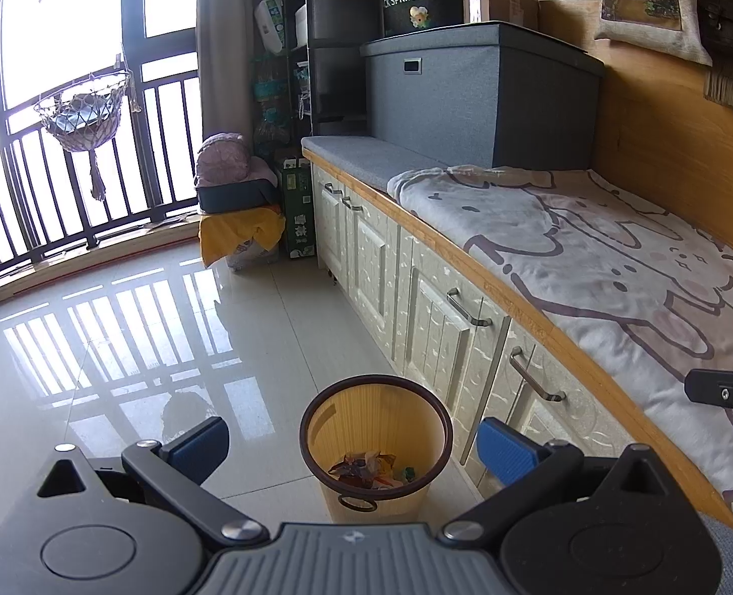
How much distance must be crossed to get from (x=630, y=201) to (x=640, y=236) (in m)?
0.252

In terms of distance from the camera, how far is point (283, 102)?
5.244 ft

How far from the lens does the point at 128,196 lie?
1739 mm

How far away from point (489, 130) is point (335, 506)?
0.801 m

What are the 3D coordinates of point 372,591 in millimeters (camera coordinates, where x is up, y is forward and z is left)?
(-43, 43, -1)

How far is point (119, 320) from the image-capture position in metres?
1.311

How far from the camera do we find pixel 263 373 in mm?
1064

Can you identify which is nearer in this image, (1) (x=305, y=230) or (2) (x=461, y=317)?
(2) (x=461, y=317)

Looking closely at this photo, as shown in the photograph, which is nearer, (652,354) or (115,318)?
(652,354)

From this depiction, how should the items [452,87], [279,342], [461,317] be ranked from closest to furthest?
[461,317]
[452,87]
[279,342]

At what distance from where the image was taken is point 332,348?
115.5 cm

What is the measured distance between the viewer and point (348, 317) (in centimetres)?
128.7

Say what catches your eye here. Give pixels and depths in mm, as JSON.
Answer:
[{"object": "yellow waste bin", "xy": [377, 494], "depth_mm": 472}, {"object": "grey storage box", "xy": [480, 97], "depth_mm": 718}, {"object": "balcony railing", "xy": [52, 187], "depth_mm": 1474}]

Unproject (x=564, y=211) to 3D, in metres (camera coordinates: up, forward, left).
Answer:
(0.165, 0.614, -0.364)

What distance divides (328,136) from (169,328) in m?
0.930

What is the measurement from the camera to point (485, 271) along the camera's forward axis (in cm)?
48.5

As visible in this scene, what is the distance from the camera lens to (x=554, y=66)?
65.9 centimetres

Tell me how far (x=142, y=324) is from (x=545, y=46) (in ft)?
5.127
